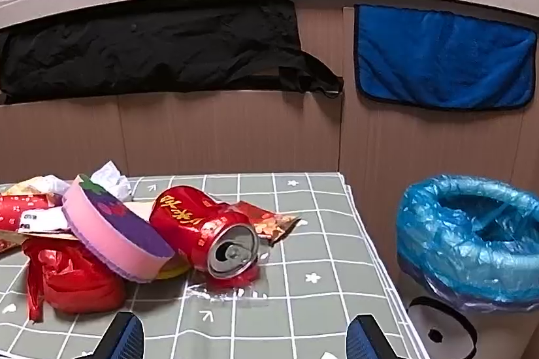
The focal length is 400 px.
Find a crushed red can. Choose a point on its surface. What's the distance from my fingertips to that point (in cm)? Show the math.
Where the fingertips would meet: pixel (242, 318), depth ≈ 13.1 cm
Crushed red can: pixel (206, 234), depth ≈ 32.7 cm
Forward = object depth - fingertip depth = 32.7 - 13.1 = 19.6 cm
Right of the fingertips ≈ -2.9 cm
Down from the fingertips ≈ -1.9 cm
Straight-line distance = sqrt(forward^2 + right^2 + down^2) = sqrt(19.6^2 + (-2.9)^2 + (-1.9)^2) = 19.9 cm
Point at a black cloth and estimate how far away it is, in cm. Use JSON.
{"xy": [151, 47], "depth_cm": 68.4}
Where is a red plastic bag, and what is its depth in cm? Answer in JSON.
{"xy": [76, 279], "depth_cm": 30.5}
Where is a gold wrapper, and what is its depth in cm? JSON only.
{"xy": [272, 224], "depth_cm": 43.4}
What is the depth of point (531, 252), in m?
0.377
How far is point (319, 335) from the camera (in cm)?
30.6
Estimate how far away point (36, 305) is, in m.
0.323
